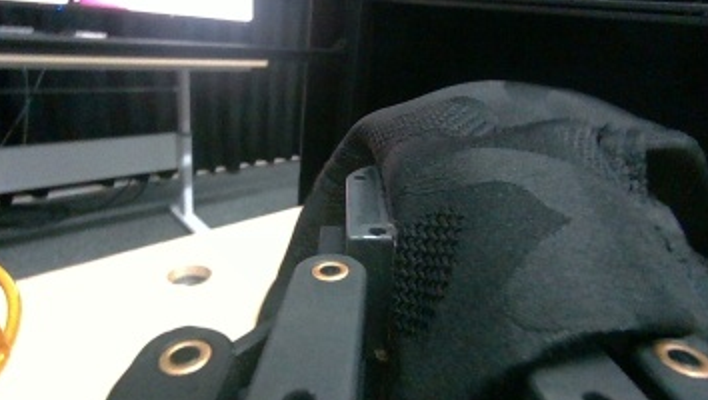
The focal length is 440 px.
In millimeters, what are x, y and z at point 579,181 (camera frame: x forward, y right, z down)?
(78, 40, -3)

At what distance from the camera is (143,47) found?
3.641 ft

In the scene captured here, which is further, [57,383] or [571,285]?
[57,383]

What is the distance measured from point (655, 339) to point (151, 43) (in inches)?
50.27

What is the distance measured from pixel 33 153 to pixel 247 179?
1.16 metres

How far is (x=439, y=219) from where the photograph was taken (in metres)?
0.08

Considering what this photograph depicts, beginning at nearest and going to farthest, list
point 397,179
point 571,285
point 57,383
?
point 571,285 → point 397,179 → point 57,383

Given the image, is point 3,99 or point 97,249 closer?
point 3,99

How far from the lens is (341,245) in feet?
0.30

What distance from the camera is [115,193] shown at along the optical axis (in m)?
2.08

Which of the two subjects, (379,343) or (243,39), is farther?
(243,39)

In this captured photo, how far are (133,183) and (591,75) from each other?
6.517ft

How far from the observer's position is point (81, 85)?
163.7 cm

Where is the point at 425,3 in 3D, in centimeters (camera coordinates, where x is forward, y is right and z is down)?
(123.4, 20.4, -56.7)

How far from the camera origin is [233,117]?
239.0cm

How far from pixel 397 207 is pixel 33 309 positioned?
472mm

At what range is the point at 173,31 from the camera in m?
1.80

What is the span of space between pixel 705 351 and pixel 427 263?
41 millimetres

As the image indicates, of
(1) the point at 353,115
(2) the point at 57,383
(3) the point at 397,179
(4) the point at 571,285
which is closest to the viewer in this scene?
(4) the point at 571,285

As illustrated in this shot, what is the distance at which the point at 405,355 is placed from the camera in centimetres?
7.5

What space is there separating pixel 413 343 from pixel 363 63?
1419 mm

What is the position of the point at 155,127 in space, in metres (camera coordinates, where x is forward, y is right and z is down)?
(1.882, -0.874, -0.321)

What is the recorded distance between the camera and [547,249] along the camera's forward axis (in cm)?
6.9
